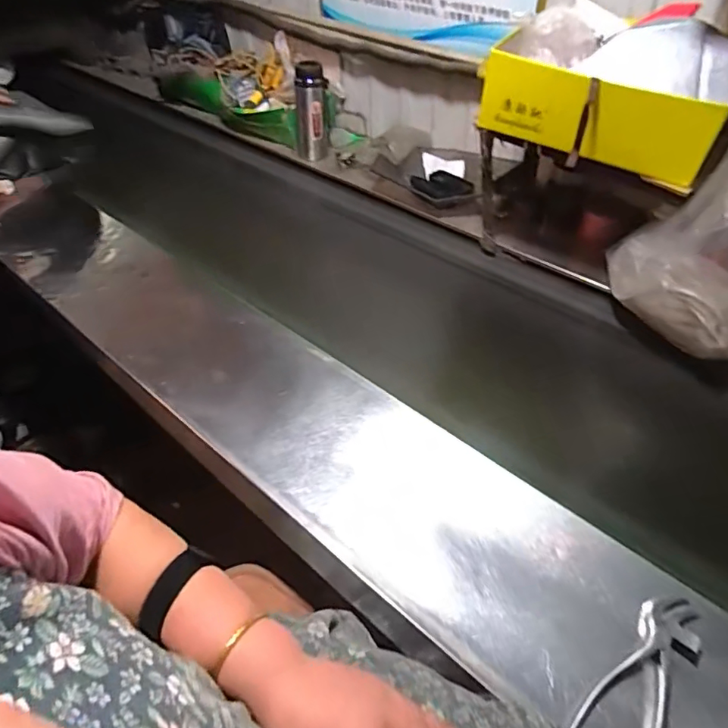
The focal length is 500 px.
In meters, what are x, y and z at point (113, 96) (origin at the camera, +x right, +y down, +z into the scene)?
(-0.830, -0.886, 1.589)

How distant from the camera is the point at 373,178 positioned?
1212 millimetres

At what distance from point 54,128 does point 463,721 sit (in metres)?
1.640

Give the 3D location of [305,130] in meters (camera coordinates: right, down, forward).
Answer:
(-0.148, -0.590, 1.222)

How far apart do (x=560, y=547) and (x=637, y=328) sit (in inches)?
18.75

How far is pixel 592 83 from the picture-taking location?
2.176 feet

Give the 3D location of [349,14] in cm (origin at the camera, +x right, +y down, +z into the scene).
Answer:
(-3.6, -87.6, 119.1)

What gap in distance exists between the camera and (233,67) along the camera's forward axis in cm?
140.1

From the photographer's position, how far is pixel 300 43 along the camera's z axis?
129.7cm

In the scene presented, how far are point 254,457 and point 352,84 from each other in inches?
43.34

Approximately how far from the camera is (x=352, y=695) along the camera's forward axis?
0.394 meters

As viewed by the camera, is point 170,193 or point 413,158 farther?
point 170,193

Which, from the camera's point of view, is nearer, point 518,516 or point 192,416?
point 518,516

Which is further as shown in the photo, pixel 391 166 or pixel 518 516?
pixel 391 166

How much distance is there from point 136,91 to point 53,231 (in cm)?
81.4

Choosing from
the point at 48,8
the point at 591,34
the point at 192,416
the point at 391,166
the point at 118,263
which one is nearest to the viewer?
the point at 192,416

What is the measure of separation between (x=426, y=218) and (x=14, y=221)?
0.976m

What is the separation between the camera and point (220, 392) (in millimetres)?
751

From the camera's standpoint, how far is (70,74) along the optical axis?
1725 millimetres

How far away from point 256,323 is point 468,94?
0.746 m

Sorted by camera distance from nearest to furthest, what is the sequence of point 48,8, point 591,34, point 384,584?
point 384,584 → point 591,34 → point 48,8

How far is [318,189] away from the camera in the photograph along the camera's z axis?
1.215m

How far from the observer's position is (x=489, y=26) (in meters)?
1.002
